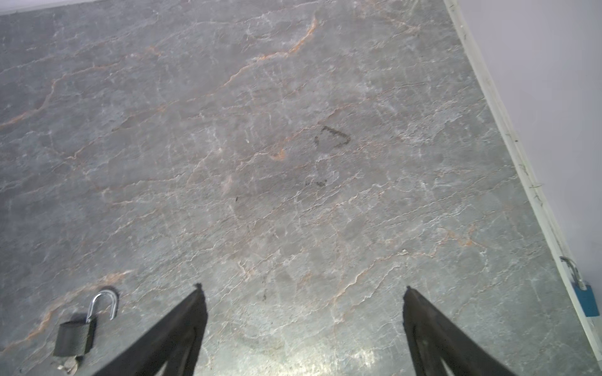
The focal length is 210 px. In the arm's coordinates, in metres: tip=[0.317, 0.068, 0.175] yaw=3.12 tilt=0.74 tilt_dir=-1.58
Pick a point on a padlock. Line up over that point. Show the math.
Padlock: pixel (76, 332)
Where the gripper would land: (304, 266)
Gap right in the image ≈ -0.246 m
Gap up in the image ≈ -0.060 m
Image right, in the arm's axes = (cos(yaw), sin(yaw)) = (cos(3.12), sin(3.12)) = (-1.000, 0.022)
Image up, in the arm's axes = (-sin(yaw), cos(yaw)) = (-0.022, -1.000)
Move = gap right · image right + gap up · image up = -0.246 · (-1.000, 0.022) + (-0.060) · (-0.022, -1.000) = (0.247, 0.055) m
Target = tip + move = (0.317, 0.068) + (0.247, 0.055) = (0.564, 0.123) m
Distance to move = √(0.247² + 0.055²) = 0.253 m
Lined up before the move (within 0.02 m)? 0.253 ≥ 0.02, so no
